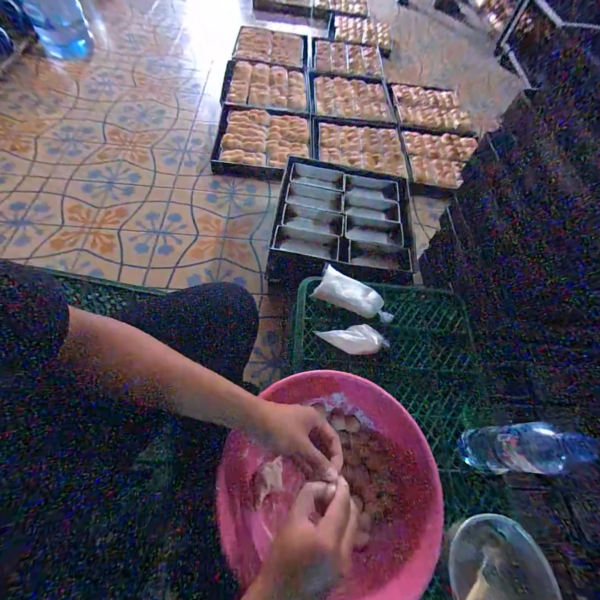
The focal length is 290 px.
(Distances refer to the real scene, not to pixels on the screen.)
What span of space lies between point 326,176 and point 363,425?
877mm

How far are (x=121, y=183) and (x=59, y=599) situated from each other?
1.412m

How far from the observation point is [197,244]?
43.80 inches

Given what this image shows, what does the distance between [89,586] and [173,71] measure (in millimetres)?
2321

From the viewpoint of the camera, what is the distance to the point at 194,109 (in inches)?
59.91

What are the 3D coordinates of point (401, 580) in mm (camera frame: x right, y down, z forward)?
(130, 359, 370)

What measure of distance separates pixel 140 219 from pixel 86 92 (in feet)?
4.009

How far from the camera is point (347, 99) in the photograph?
5.036 ft

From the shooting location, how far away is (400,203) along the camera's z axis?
3.339 feet

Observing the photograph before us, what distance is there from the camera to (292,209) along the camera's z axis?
38.57 inches

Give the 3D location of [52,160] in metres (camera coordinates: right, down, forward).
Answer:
(-1.198, -0.675, 1.398)

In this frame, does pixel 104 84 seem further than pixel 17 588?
Yes

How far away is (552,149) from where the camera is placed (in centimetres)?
69.0

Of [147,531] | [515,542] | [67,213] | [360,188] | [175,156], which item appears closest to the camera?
[147,531]

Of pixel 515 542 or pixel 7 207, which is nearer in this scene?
pixel 515 542

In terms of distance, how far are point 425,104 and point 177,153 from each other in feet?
4.429

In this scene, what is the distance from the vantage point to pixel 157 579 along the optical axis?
0.288 meters

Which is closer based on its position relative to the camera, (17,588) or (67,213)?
(17,588)

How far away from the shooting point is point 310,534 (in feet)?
1.085

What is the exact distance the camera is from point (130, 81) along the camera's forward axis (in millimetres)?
1664

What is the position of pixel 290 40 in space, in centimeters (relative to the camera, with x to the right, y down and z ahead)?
(-6.3, -171.9, 191.8)

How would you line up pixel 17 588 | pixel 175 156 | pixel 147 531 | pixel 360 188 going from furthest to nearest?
pixel 175 156
pixel 360 188
pixel 147 531
pixel 17 588

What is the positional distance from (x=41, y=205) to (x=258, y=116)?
103.1cm
